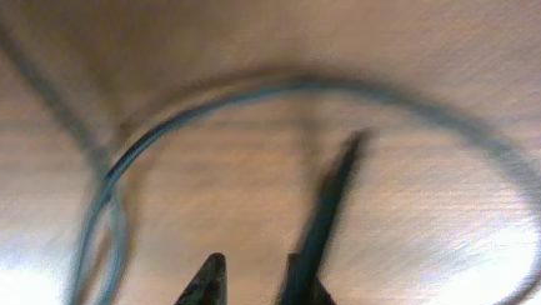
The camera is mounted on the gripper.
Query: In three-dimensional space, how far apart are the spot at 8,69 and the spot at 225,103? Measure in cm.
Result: Estimated: 12.3 cm.
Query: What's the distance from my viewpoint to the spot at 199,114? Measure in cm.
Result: That's 19.7 cm.
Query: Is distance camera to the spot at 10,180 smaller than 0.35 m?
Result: Yes
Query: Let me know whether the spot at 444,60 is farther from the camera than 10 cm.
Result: Yes
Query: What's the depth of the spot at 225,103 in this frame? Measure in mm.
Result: That's 195 mm.
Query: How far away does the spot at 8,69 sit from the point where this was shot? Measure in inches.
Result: Around 8.3 in.
